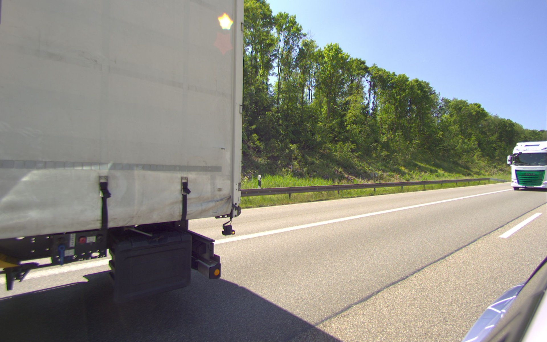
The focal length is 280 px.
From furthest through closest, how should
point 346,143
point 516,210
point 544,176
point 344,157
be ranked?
point 346,143, point 344,157, point 544,176, point 516,210

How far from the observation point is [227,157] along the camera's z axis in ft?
106

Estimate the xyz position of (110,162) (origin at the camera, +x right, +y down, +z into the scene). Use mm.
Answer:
(-1205, -37, 2136)

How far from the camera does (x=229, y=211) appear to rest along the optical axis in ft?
33.7

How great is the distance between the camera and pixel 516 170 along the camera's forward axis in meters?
23.2

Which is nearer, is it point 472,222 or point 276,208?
point 472,222

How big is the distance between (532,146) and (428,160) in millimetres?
56455

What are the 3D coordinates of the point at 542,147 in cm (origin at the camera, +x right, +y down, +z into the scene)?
(2137, -156, 2221)

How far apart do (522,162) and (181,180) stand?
28.2 m

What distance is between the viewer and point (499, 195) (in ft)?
55.1

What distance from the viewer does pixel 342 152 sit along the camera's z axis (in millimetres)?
50239

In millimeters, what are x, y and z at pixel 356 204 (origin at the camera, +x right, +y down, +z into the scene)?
(3785, 1564, 12397)

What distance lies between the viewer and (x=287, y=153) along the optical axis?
35.4m

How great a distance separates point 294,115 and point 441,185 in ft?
106

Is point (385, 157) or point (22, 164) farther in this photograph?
point (385, 157)

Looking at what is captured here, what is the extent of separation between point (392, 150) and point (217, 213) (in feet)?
202

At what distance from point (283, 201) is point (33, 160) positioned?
37.5ft

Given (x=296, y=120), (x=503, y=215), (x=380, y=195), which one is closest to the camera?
(x=503, y=215)

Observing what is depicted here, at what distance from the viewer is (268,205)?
40.4 feet

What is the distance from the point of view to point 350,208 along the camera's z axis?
444 inches

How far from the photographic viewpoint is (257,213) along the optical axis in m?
9.94

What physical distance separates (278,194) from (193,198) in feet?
15.7

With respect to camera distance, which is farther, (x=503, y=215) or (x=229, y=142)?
(x=229, y=142)
